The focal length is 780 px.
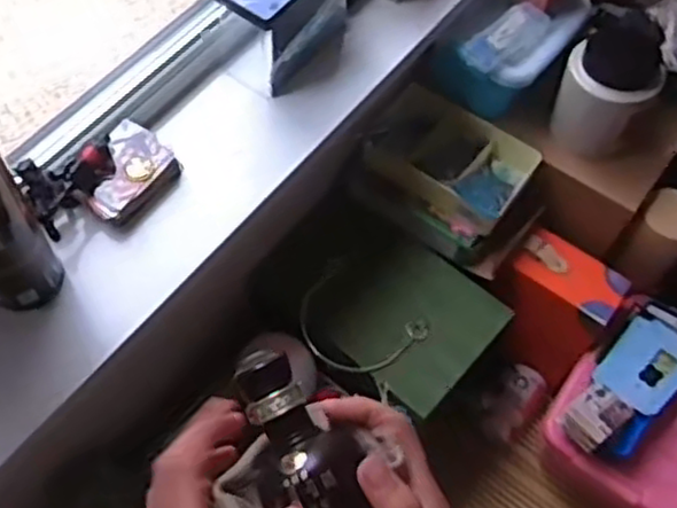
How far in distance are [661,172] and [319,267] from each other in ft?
1.474

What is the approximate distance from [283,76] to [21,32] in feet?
0.979

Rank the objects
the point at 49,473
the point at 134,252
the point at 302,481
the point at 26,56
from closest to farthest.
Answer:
the point at 302,481 < the point at 134,252 < the point at 26,56 < the point at 49,473

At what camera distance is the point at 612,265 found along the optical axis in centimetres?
103.9

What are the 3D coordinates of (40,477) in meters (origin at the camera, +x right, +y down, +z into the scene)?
(-0.362, 0.271, 0.946)

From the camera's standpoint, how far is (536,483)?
110.0 cm

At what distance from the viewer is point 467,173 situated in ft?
3.312

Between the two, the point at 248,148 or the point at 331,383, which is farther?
the point at 331,383

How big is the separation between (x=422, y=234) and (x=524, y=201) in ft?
0.493

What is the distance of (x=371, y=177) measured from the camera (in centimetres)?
99.2

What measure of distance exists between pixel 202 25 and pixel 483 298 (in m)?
0.477

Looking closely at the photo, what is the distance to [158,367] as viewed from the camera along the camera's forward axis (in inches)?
37.91

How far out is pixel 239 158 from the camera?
0.785 m

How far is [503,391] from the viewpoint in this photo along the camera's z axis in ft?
3.517

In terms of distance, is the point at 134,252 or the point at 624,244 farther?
the point at 624,244

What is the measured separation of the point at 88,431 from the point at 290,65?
0.509 metres

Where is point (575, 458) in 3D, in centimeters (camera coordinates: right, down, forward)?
(28.2, 24.3, 97.1)

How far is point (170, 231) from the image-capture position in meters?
0.749

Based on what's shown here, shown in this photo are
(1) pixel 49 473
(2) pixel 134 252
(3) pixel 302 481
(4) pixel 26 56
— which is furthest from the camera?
(1) pixel 49 473

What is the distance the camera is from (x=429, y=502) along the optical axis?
1.367ft

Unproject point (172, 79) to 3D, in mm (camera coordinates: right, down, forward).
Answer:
(-167, -175, 771)

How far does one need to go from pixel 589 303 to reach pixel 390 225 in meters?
0.261

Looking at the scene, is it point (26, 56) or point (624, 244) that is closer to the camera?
point (26, 56)
